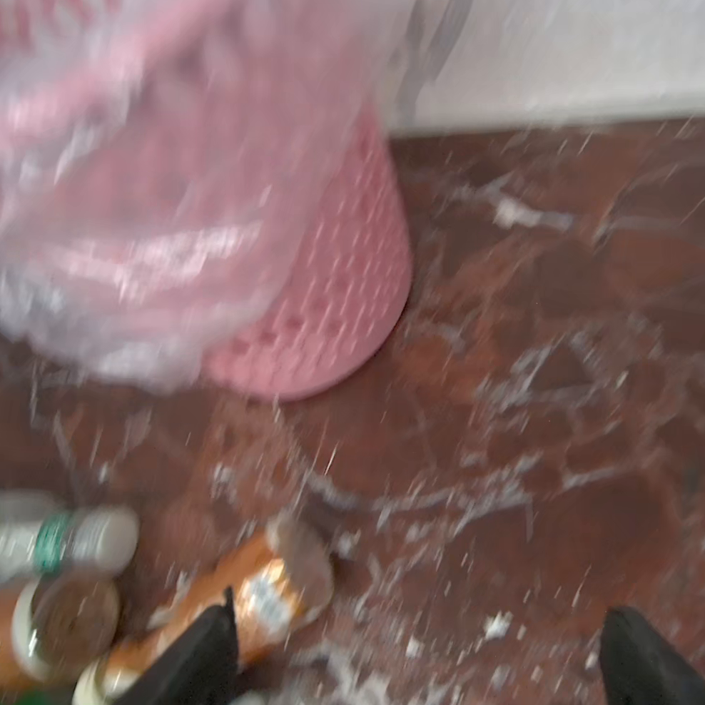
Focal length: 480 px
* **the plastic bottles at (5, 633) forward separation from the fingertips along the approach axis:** 123 millimeters
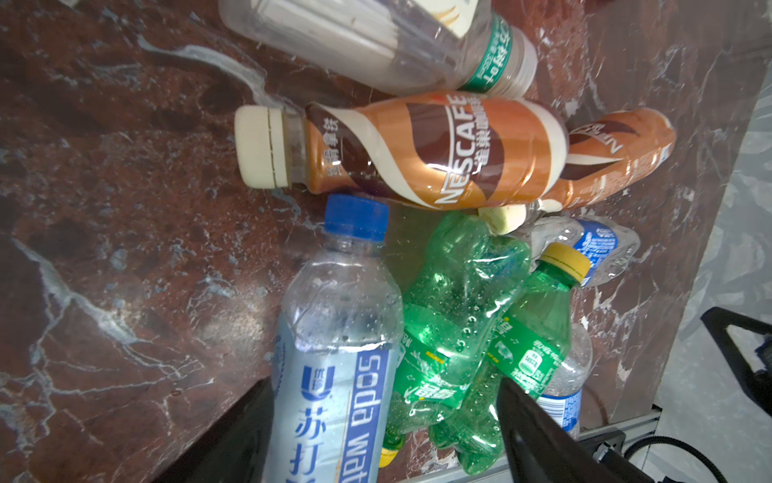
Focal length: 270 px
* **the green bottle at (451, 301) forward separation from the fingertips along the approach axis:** 56 millimeters
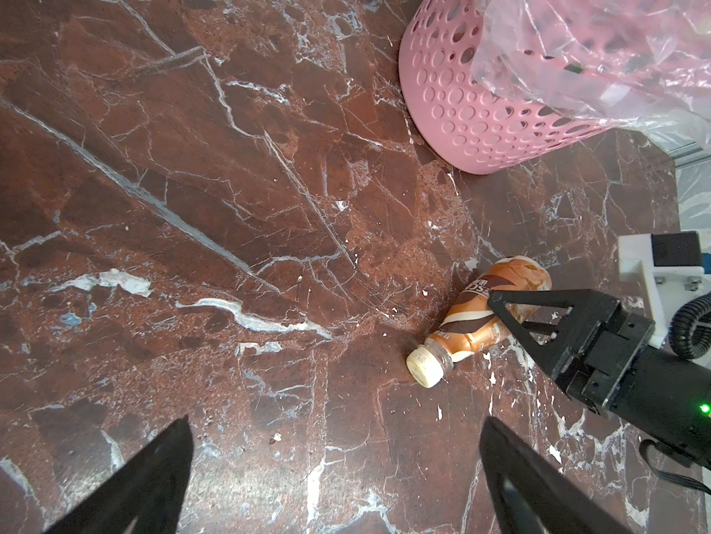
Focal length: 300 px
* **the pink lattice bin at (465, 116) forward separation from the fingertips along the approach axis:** 250 millimeters
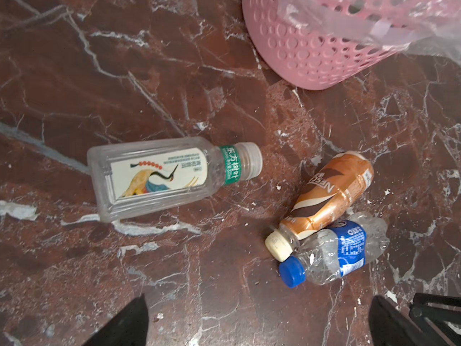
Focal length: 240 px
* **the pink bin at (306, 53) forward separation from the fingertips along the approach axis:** 255 millimeters
